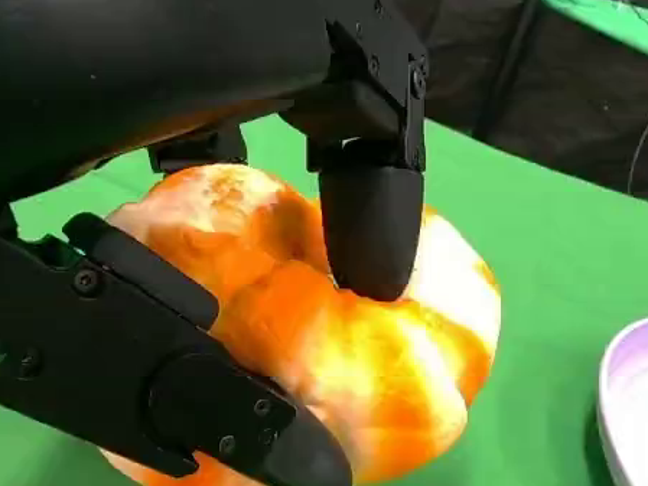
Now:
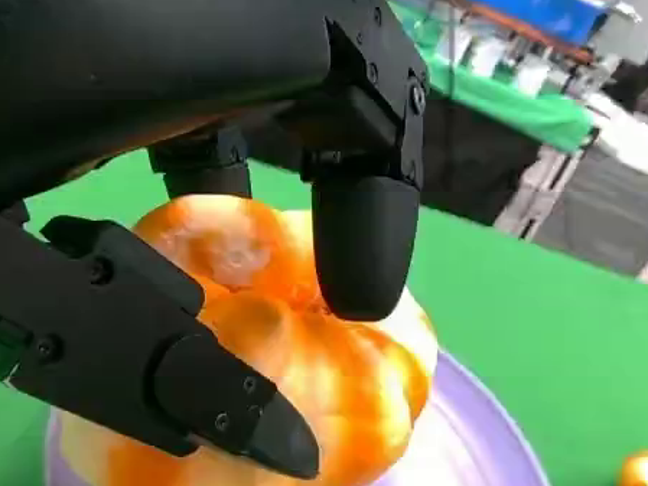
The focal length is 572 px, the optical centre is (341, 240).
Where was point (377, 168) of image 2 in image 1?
moved
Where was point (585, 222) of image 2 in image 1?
out of view
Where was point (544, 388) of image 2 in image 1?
out of view
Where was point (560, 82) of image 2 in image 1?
out of view
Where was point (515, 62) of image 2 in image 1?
out of view
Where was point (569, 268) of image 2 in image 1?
out of view
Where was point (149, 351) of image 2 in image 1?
on the gripper
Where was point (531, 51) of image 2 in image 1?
out of view
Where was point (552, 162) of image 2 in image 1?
out of view
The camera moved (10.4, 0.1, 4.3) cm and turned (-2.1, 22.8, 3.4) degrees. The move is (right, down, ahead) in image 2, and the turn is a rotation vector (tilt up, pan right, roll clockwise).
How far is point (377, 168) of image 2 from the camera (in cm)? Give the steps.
In image 1: it moved, so can't triangulate
Depth ≈ 12.9 cm
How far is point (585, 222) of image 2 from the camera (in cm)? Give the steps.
In image 1: out of view, so can't triangulate
Depth ≈ 301.5 cm
